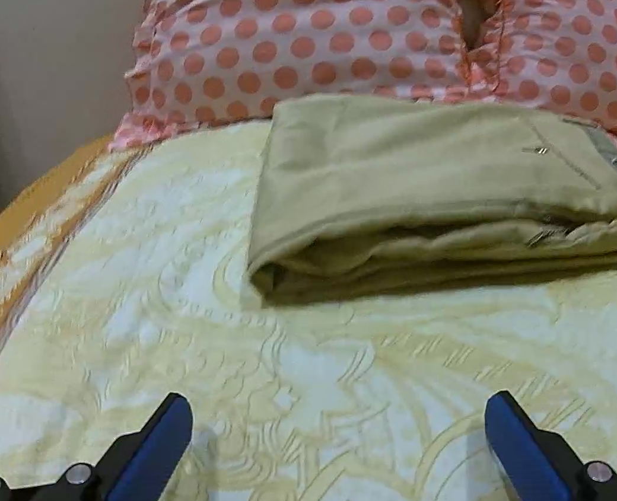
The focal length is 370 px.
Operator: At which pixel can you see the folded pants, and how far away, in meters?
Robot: x=436, y=207, 0.152 m
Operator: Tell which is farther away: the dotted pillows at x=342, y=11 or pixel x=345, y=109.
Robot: The dotted pillows at x=342, y=11.
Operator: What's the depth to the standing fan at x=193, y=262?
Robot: I can't answer that: there isn't a standing fan in the photo.
